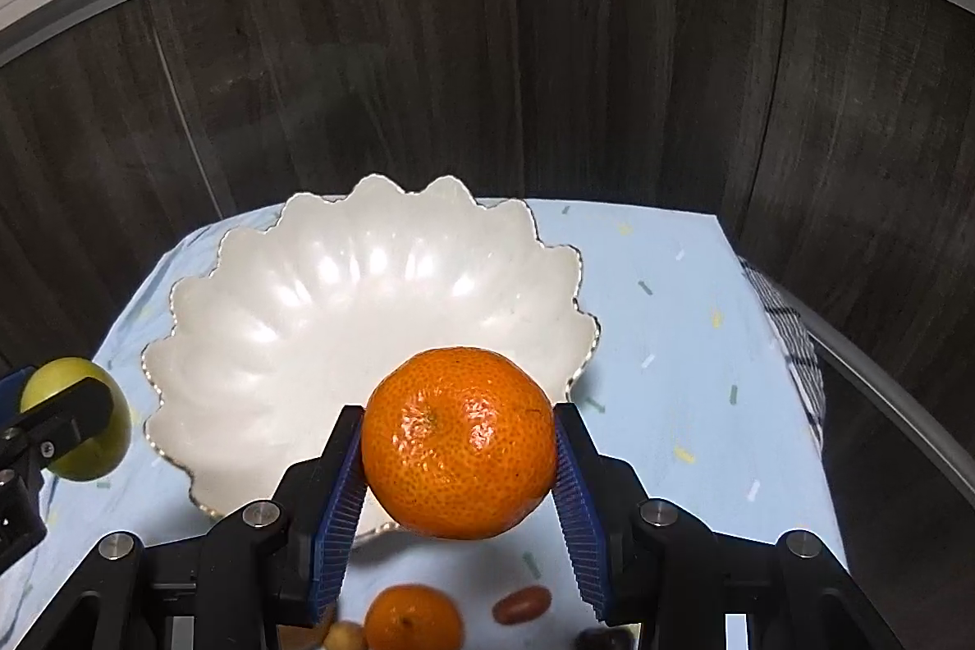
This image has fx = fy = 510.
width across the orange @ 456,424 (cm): 4.1
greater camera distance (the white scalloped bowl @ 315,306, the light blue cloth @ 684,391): white scalloped bowl
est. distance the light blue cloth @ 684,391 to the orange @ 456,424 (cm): 25.6
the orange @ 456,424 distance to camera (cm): 9.5
